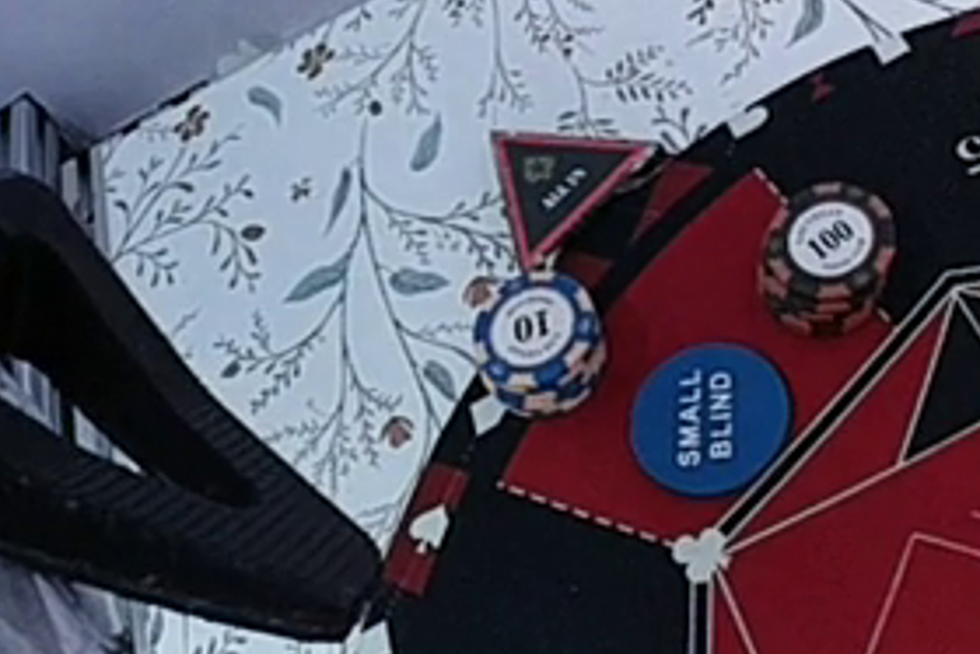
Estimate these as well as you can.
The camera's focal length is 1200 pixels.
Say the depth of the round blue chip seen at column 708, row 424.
34.3 centimetres.
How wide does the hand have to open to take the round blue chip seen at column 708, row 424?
4.9 centimetres.
